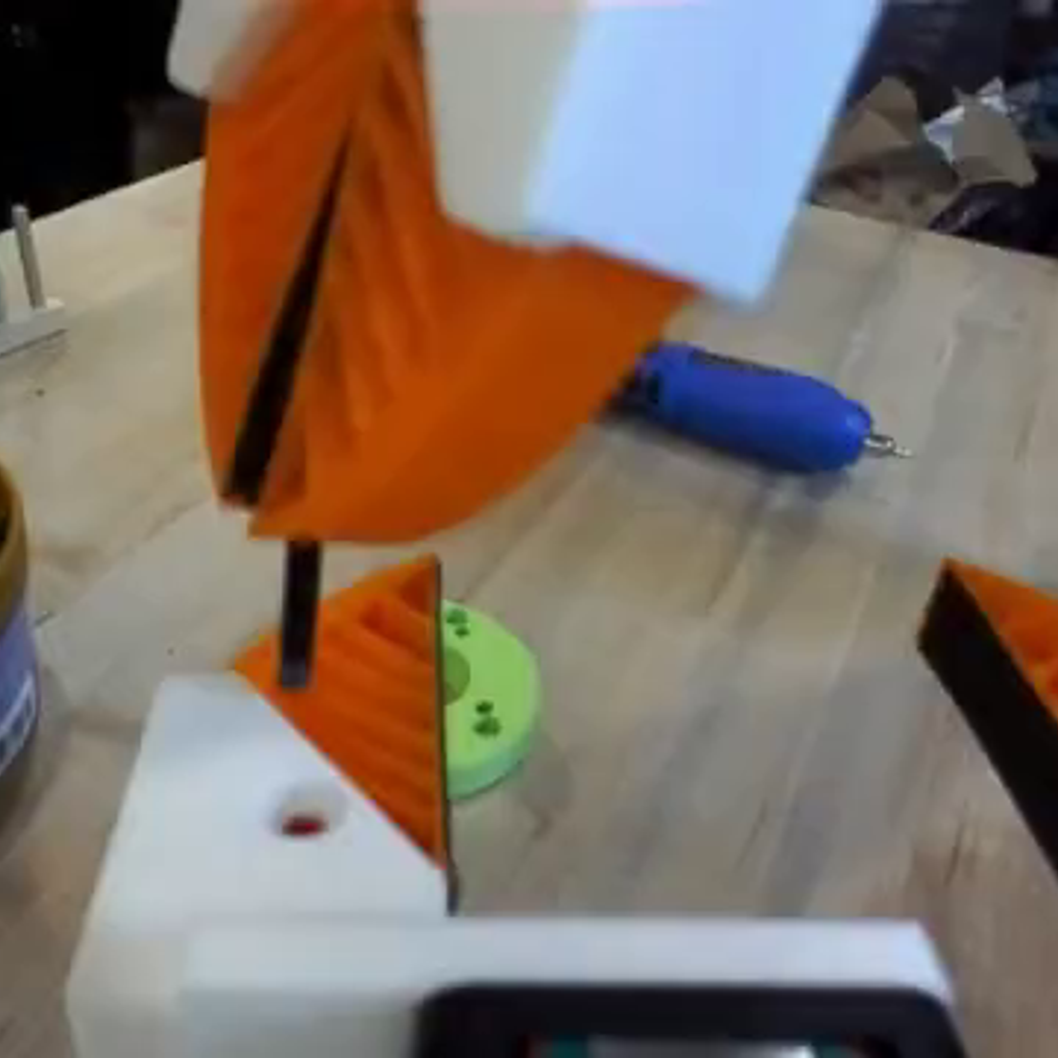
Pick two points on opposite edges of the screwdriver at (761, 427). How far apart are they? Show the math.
Actual span ≈ 4.7 cm
Edges: (752, 461), (778, 370)
Span in pixels = √((778 − 752)² + (461 − 370)²) = 95 px
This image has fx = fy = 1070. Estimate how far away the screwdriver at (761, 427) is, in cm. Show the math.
Distance from the camera = focal length × actual span ÷ span in pixels = 1070 × 4.7 ÷ 95 = 52.9 cm
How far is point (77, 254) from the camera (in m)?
0.71
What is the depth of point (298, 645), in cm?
18.0
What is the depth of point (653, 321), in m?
0.10
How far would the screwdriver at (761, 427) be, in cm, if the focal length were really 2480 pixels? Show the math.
Distance from the camera = focal length × actual span ÷ span in pixels = 2480 × 4.7 ÷ 95 = 122.7 cm
